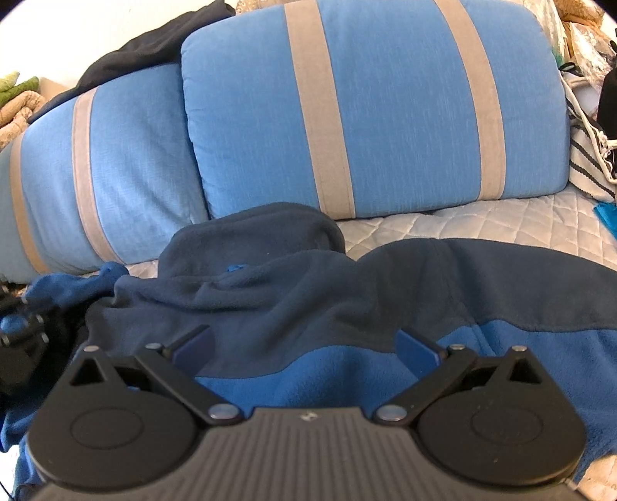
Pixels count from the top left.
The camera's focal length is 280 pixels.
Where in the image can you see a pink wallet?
I can't tell, because I don't see any pink wallet.
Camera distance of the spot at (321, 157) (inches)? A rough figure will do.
13 inches.
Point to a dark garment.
(154, 58)
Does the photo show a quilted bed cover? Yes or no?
Yes.
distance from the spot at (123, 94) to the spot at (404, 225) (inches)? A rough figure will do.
18 inches.
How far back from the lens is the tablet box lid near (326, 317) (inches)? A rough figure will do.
I can't tell, because I don't see any tablet box lid.
